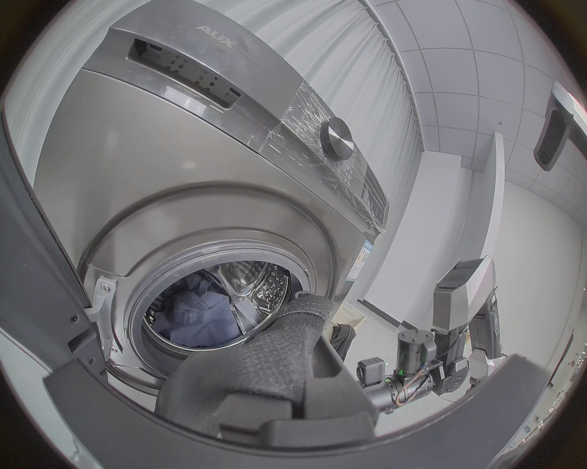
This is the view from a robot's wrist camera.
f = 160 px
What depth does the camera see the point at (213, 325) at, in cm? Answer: The camera is 36.1 cm from the point at (213, 325).
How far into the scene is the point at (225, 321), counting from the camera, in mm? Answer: Depth: 406 mm.
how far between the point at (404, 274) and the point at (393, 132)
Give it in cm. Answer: Somewhere around 189.6 cm.
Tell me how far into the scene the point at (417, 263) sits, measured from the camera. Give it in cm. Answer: 194.1 cm, roughly.
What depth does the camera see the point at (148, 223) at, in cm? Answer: Maybe 11.8 cm.
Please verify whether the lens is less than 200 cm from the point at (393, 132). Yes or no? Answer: yes
